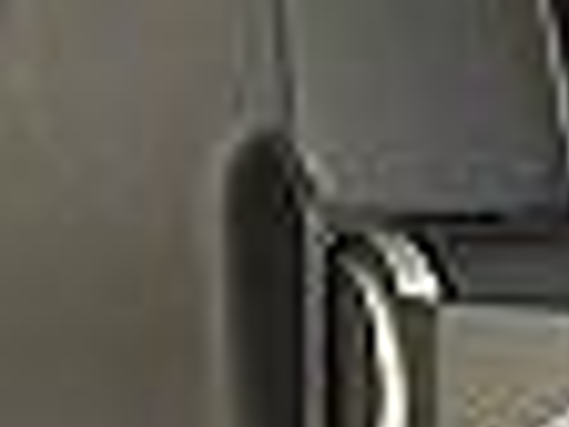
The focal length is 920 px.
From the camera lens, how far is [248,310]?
412 millimetres

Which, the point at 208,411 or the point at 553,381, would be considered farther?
the point at 208,411

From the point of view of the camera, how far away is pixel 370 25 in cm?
50.6

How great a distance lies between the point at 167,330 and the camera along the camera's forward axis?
40.6cm

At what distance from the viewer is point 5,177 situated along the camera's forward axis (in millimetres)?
405

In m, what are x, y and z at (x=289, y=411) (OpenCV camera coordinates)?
(0.003, 0.086, 0.402)

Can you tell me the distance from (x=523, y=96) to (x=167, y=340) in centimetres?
25.4

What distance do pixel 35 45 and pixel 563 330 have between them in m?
0.262

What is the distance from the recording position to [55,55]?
1.372 ft

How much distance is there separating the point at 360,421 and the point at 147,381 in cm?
9.6

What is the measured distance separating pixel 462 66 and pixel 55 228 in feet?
0.805

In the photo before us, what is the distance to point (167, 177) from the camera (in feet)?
1.376

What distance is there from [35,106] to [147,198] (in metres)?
0.063

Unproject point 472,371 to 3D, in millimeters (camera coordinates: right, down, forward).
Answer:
(66, 55, 320)

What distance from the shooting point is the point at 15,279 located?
39.8 centimetres

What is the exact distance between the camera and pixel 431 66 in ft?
1.677

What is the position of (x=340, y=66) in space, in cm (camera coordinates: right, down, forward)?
(3.1, -7.9, 49.3)

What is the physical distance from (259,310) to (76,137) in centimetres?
11.1

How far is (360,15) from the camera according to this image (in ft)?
1.660
